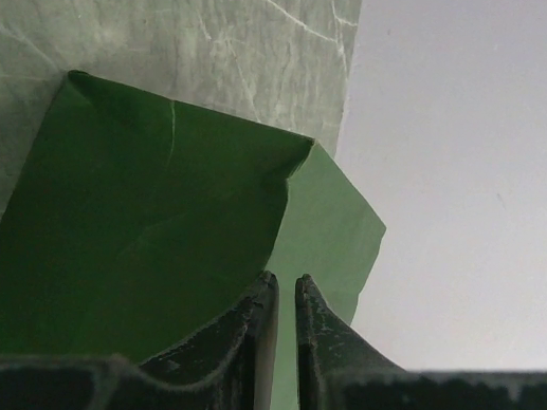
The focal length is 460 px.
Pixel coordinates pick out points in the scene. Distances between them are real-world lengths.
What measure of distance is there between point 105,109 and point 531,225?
509 mm

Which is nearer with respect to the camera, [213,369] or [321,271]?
[213,369]

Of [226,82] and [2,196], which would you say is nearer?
[2,196]

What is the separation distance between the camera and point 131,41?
0.705 ft

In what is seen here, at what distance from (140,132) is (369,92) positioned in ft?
1.338

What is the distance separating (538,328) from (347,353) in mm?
623

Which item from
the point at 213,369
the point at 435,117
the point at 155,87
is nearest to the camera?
the point at 213,369

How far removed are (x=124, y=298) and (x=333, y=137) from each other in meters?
0.425

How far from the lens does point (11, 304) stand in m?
0.178

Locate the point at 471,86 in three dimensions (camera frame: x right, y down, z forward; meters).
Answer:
(0.213, -0.128, 0.482)

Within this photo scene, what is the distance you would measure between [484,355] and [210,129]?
24.68 inches

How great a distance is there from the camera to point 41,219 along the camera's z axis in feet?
0.588

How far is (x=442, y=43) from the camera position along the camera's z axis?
0.475 metres

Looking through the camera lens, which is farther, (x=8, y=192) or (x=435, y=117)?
(x=435, y=117)

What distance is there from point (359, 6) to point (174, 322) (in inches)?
16.58

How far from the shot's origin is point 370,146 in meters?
0.567

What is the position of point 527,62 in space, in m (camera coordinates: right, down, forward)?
(0.257, -0.144, 0.448)

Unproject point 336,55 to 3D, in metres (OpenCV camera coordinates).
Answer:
(0.066, -0.153, 0.470)

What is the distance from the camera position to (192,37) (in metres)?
0.252

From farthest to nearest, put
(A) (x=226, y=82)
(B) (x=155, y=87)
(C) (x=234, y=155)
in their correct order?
1. (A) (x=226, y=82)
2. (B) (x=155, y=87)
3. (C) (x=234, y=155)

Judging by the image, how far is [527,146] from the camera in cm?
48.4

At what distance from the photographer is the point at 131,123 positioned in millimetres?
178

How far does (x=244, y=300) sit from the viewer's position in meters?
0.111
